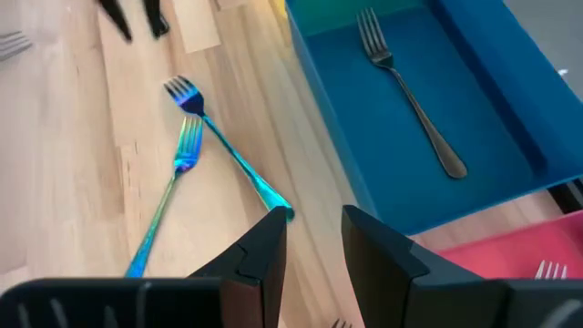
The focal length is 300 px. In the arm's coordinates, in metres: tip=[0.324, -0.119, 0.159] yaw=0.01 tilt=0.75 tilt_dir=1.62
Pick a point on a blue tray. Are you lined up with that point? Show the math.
Blue tray: at (503, 107)
Where the gripper would land if lowered vertically: (309, 257)
Error right in the image ≈ 0.194 m
Error up in the image ≈ 0.138 m
Image right, in the arm's axes = (cos(yaw), sin(yaw)) = (cos(0.01), sin(0.01)) = (1.000, 0.010)
Image up, in the arm's axes = (-sin(yaw), cos(yaw)) = (-0.010, 1.000)
Move = error right × image right + error up × image up = 0.194 × (1.000, 0.010) + 0.138 × (-0.010, 1.000) = (0.193, 0.140) m
Goal = tip + move = (0.324, -0.119) + (0.193, 0.140) = (0.517, 0.021) m
Distance to move = √(0.193² + 0.140²) = 0.238 m
Lined up (within 0.02 m)? 0.238 ≥ 0.02, so no
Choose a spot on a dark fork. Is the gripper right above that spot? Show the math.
Dark fork: at (185, 94)
Where the gripper would land if lowered vertically: (309, 257)
Error right in the image ≈ -0.122 m
Error up in the image ≈ 0.158 m
Image right, in the arm's axes = (cos(yaw), sin(yaw)) = (cos(0.01), sin(0.01)) = (1.000, 0.010)
Image up, in the arm's axes = (-sin(yaw), cos(yaw)) = (-0.010, 1.000)
Move = error right × image right + error up × image up = -0.122 × (1.000, 0.010) + 0.158 × (-0.010, 1.000) = (-0.124, 0.157) m
Goal = tip + move = (0.324, -0.119) + (-0.124, 0.157) = (0.200, 0.038) m
Distance to move = √((-0.124)² + 0.157²) = 0.200 m
Lined up (within 0.02 m)? 0.200 ≥ 0.02, so no
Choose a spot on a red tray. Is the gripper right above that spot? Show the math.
Red tray: at (505, 256)
Where the gripper would land if lowered vertically: (309, 257)
Error right in the image ≈ 0.168 m
Error up in the image ≈ -0.001 m
Image right, in the arm's axes = (cos(yaw), sin(yaw)) = (cos(0.01), sin(0.01)) = (1.000, 0.010)
Image up, in the arm's axes = (-sin(yaw), cos(yaw)) = (-0.010, 1.000)
Move = error right × image right + error up × image up = 0.168 × (1.000, 0.010) + (-0.001) × (-0.010, 1.000) = (0.168, 0.001) m
Goal = tip + move = (0.324, -0.119) + (0.168, 0.001) = (0.492, -0.118) m
Distance to move = √(0.168² + 0.001²) = 0.168 m
Lined up (within 0.02 m)? 0.168 ≥ 0.02, so no
